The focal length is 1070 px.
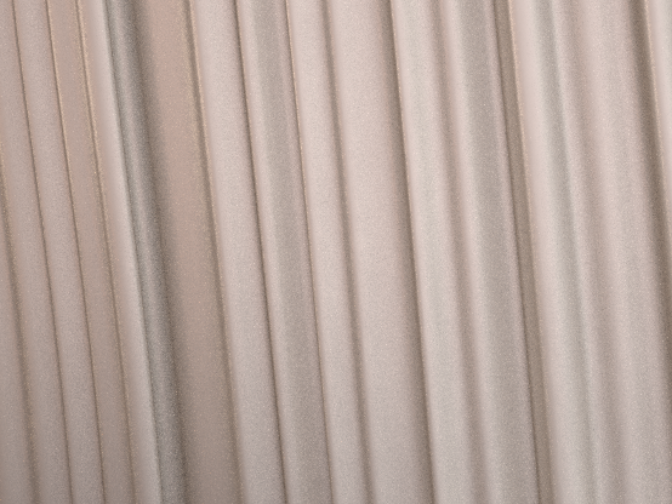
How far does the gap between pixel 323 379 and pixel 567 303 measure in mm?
253

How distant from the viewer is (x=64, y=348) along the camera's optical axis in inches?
49.5

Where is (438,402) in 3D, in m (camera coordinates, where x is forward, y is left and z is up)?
(0.94, -0.09, -0.13)

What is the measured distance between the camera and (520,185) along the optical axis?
0.87m

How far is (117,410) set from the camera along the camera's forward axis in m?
1.22

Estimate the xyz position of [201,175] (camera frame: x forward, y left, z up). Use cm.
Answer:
(108, 14, 8)

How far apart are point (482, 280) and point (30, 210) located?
23.5 inches

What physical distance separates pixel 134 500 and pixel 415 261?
1.60 ft

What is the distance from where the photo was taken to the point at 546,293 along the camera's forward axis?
860mm

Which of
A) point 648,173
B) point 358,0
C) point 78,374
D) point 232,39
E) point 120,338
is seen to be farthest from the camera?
point 78,374

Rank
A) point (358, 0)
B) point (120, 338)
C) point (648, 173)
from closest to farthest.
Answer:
1. point (648, 173)
2. point (358, 0)
3. point (120, 338)

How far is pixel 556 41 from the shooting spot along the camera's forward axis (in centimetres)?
84

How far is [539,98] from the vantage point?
836 millimetres

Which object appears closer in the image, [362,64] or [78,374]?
[362,64]

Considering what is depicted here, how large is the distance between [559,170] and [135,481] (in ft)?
2.02

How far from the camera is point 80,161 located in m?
1.18

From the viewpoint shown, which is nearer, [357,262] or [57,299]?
[357,262]

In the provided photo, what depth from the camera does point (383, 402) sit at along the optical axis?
3.23 feet

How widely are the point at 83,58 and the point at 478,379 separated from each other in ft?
1.80

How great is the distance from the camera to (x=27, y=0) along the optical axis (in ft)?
3.93

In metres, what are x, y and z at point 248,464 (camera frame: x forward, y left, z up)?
(1.10, 0.09, -0.21)

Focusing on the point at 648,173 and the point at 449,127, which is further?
the point at 449,127

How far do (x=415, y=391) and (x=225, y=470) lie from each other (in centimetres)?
27
